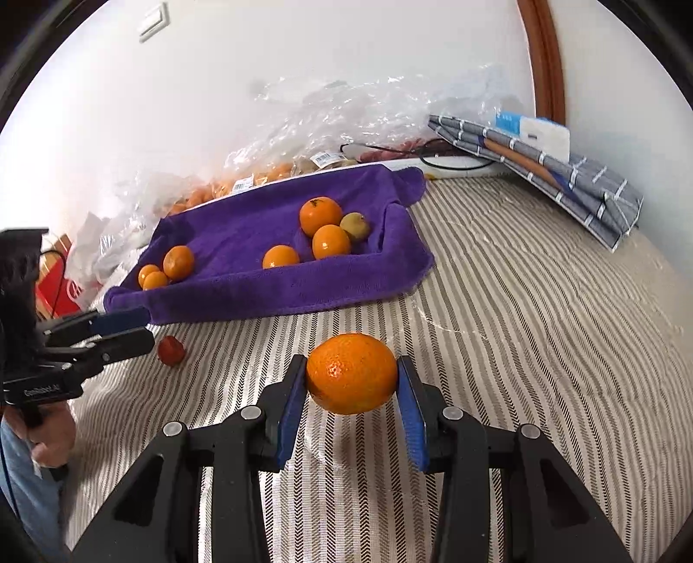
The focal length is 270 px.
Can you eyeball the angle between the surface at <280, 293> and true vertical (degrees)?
14 deg
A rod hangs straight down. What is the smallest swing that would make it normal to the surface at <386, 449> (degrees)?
0 deg
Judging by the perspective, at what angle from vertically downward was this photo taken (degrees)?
51 deg
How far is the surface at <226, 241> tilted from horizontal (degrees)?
1 deg
